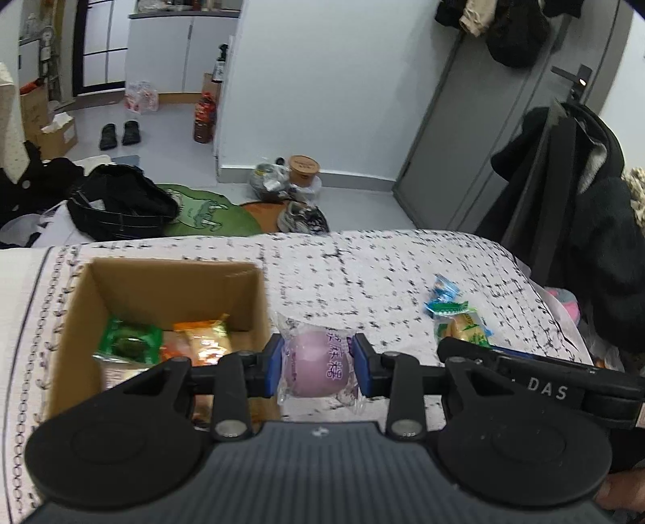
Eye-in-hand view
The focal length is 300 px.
pixel 316,217 camera range = 1054 mm
sensor-to-pixel 292,275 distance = 366 mm
pixel 292,275 → pixel 552,380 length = 306 mm
